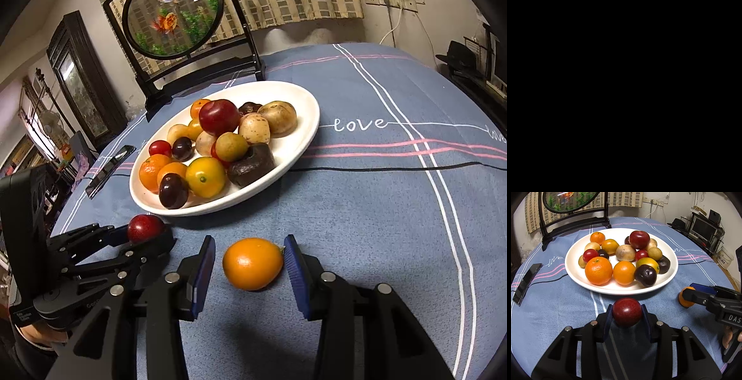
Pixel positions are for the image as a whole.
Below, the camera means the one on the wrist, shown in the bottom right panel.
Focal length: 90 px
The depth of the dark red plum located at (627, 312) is 4 inches.
